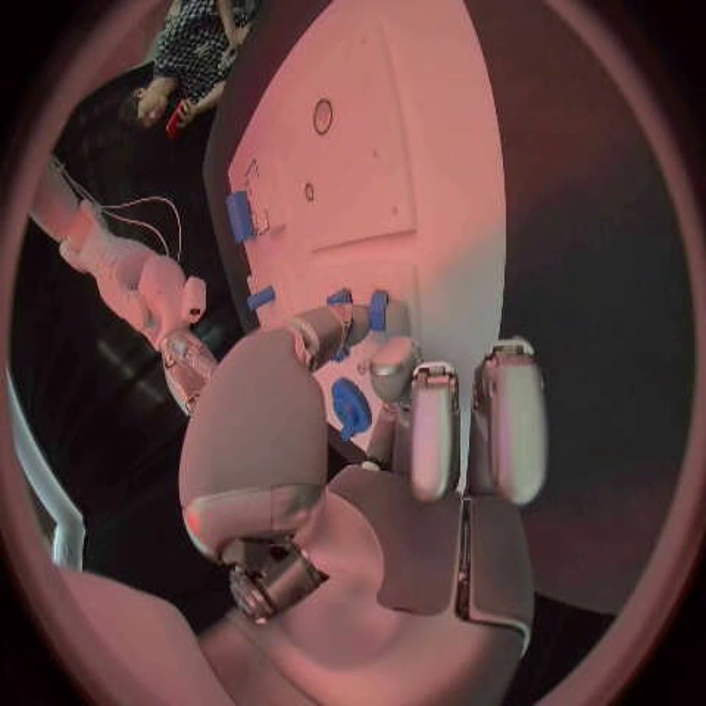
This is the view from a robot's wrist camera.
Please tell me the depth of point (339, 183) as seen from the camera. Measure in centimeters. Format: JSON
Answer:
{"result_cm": 12.3}
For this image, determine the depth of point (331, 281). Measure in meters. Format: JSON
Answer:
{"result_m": 0.177}
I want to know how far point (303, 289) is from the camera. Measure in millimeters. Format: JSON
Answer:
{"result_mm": 217}
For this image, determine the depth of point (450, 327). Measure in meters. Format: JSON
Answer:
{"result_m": 0.118}
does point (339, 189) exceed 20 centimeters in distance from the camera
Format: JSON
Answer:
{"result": false}
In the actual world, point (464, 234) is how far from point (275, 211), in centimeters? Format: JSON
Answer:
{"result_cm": 18.8}
